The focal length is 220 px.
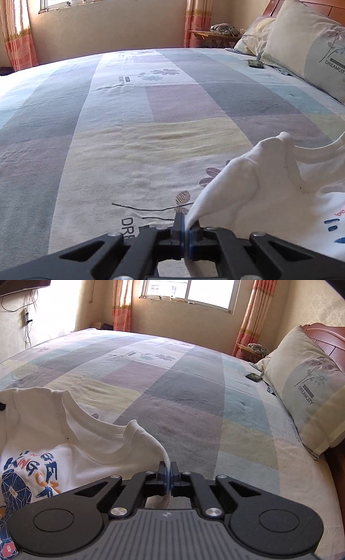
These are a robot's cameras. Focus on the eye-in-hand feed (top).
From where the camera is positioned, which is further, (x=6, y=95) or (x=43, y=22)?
(x=43, y=22)

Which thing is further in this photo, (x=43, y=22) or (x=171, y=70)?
(x=43, y=22)

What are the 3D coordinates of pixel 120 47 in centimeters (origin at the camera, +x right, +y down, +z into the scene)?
(-54.4, -97.3, 209.7)

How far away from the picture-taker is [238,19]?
6.544 ft

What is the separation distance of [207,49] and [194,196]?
1.338 m

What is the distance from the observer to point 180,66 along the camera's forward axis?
88.4 cm

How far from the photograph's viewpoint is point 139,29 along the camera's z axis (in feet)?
6.737

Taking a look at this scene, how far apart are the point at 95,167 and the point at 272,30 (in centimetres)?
106.0

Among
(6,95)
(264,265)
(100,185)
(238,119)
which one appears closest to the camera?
(264,265)

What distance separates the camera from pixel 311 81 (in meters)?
0.786

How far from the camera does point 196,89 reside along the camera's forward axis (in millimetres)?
636

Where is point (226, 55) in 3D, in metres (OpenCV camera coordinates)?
(0.310, -0.515, 1.212)

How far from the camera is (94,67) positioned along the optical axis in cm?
89.3

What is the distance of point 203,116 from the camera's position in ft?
1.598

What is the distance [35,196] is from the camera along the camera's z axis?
0.276 meters

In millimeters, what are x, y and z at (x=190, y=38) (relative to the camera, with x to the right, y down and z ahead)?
(171, -1072, 2113)

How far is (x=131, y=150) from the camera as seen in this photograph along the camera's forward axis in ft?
1.238

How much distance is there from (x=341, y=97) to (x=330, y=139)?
0.382 meters

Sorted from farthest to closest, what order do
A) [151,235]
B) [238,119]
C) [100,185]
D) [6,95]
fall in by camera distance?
1. [6,95]
2. [238,119]
3. [100,185]
4. [151,235]

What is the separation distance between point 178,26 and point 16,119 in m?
2.046

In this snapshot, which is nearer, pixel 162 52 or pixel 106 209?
pixel 106 209

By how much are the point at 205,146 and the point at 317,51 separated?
727 mm

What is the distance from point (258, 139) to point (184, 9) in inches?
84.47
